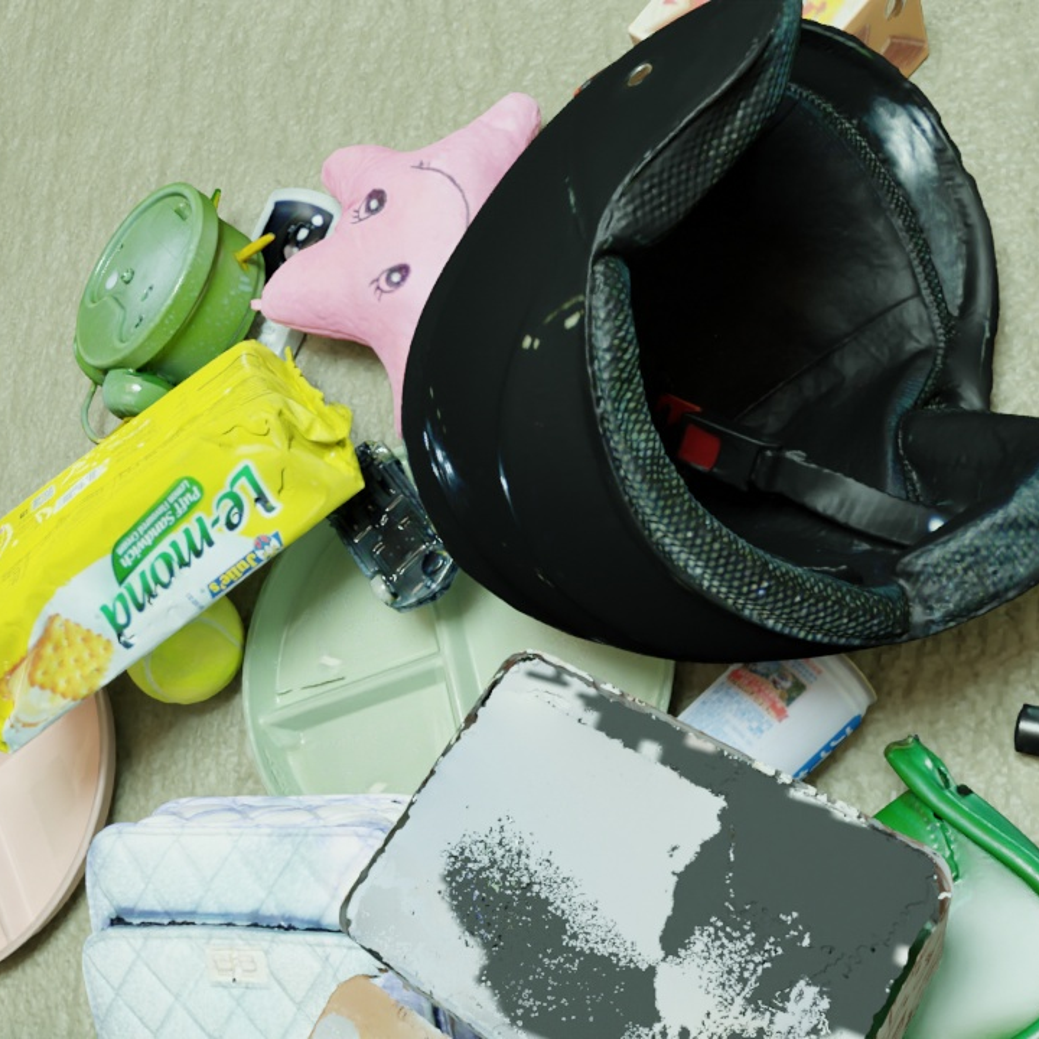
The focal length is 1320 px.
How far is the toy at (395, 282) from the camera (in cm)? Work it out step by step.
Endpoints: (539, 113), (395, 426)
Actual size ≈ 18.1 cm
Apparent size = √((539 − 395)² + (426 − 113)²) = 345 px
Distance = focal length × actual size / apparent size = 1320 × 18.1 / 345 = 69.3 cm
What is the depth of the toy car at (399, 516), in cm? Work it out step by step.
Endpoints: (356, 447), (438, 597)
Actual size ≈ 8.4 cm
Apparent size = √((438 − 356)² + (597 − 447)²) = 171 px
Distance = focal length × actual size / apparent size = 1320 × 8.4 / 171 = 64.8 cm
